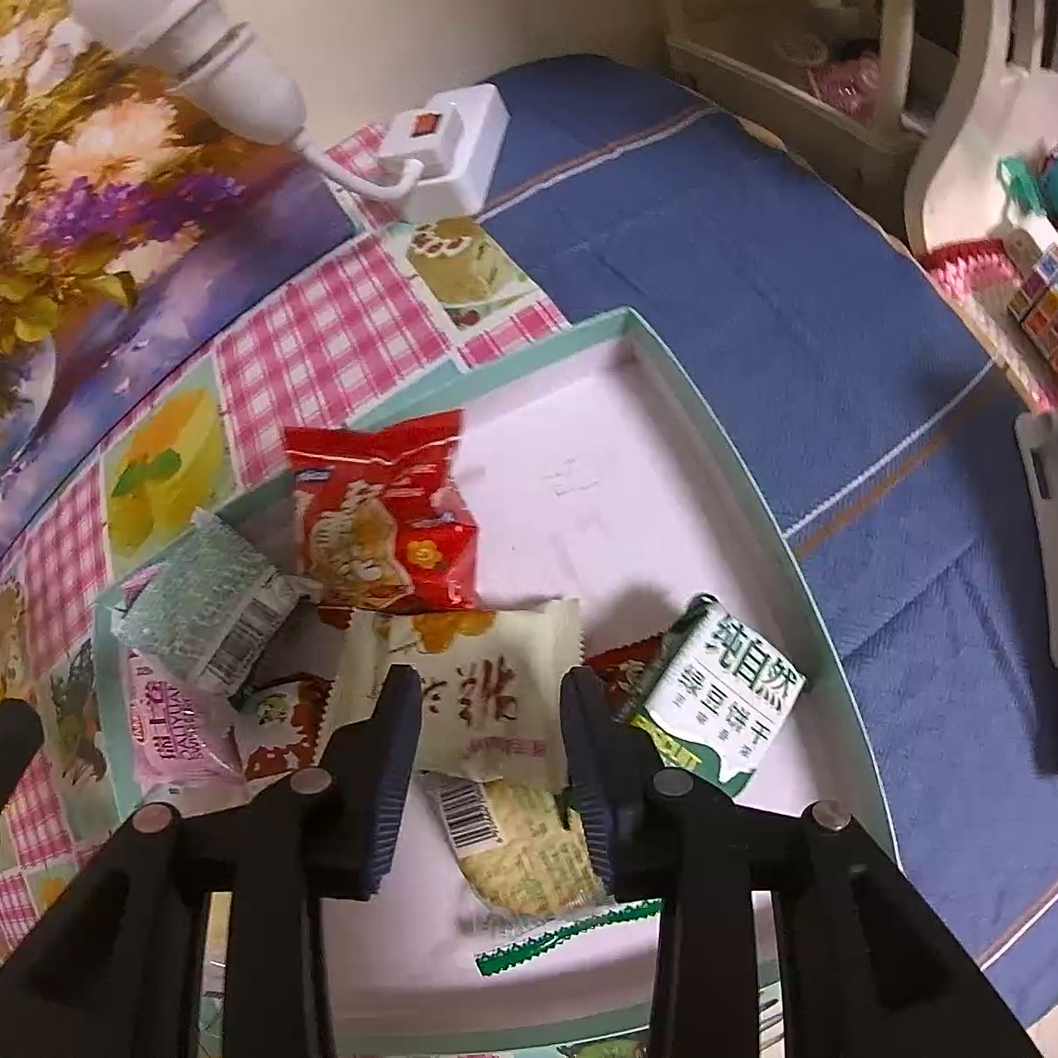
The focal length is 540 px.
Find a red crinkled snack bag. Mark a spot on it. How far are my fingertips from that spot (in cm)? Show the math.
Where the fingertips would meet: at (488, 686), depth ≈ 12.9 cm
Red crinkled snack bag: at (385, 528), depth ≈ 16.1 cm
Ahead = object depth − fingertip depth = 16.1 − 12.9 = 3.2 cm
Right of the fingertips ≈ -3.1 cm
Down from the fingertips ≈ -4.0 cm
Total distance = √(ahead² + right² + down²) = √(3.2² + (-3.1)² + (-4.0)²) = 6.0 cm
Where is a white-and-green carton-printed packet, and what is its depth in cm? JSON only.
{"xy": [719, 689], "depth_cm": 12.8}
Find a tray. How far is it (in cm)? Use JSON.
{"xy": [603, 481], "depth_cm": 19.0}
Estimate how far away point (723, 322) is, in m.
0.19
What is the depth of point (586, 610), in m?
0.18
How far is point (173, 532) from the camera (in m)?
0.26
